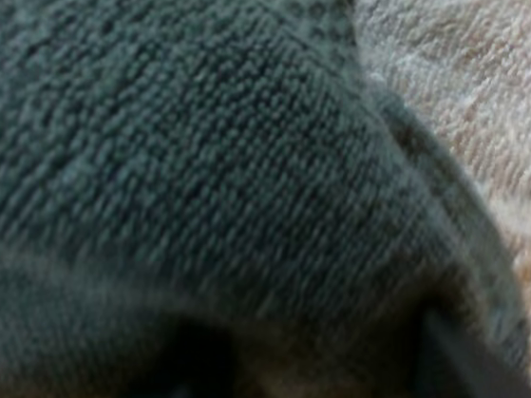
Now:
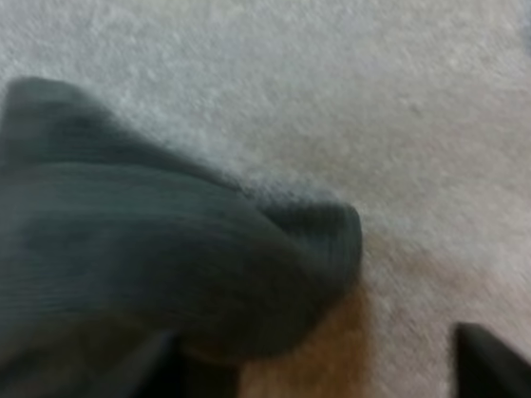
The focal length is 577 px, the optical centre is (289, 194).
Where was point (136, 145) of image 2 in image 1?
out of view
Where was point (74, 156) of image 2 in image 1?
out of view
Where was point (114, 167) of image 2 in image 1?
out of view
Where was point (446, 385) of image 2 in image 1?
out of view
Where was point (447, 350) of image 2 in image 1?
out of view
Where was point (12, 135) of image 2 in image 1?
out of view
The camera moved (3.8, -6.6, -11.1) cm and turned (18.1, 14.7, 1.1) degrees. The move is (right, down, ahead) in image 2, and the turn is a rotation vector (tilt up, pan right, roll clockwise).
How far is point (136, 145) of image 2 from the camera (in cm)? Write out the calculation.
Same point in image 1: out of view, so can't triangulate
Depth by eye ≈ 28.1 cm
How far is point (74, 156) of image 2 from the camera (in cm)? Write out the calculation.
Same point in image 1: out of view, so can't triangulate
Depth by eye ≈ 26.6 cm
